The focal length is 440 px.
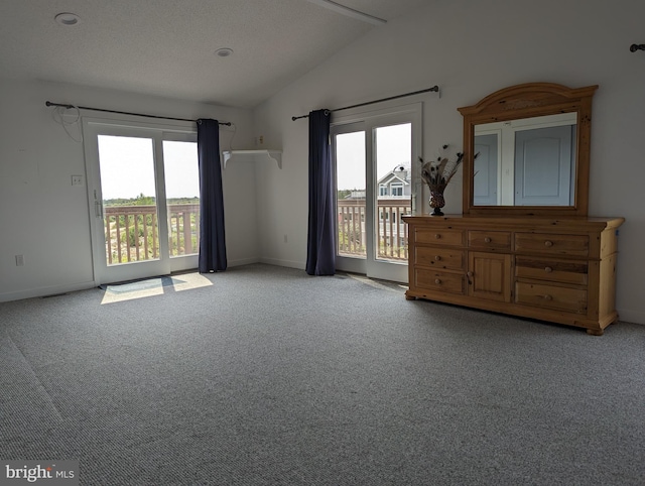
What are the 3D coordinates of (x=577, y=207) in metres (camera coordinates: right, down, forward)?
(2.07, -0.29, 3.57)

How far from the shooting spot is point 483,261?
144 inches

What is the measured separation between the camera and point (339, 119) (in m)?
5.34

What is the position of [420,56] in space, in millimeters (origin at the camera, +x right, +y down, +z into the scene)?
(1000, -1893, 4480)

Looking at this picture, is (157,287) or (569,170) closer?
(569,170)

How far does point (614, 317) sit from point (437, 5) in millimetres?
3216

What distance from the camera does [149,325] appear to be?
362 centimetres

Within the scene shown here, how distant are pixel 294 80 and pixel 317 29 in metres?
1.21

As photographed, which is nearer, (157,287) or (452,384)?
(452,384)

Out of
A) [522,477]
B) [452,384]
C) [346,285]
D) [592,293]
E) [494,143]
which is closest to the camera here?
[522,477]

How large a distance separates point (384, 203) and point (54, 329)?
3.49 meters

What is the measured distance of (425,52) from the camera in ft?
14.5

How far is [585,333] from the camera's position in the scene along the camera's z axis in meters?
3.18

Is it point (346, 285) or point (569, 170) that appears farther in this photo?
point (346, 285)

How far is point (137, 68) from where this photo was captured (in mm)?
4695

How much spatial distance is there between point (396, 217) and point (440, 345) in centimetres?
230

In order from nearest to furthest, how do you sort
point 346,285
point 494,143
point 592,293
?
1. point 592,293
2. point 494,143
3. point 346,285

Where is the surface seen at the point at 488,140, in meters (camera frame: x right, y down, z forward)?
(1.52, -0.94, 4.03)

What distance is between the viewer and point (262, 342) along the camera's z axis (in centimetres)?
317

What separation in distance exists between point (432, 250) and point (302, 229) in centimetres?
238

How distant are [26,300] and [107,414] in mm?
3087

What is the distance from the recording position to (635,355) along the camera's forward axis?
9.12 feet

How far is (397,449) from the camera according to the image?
72.7 inches
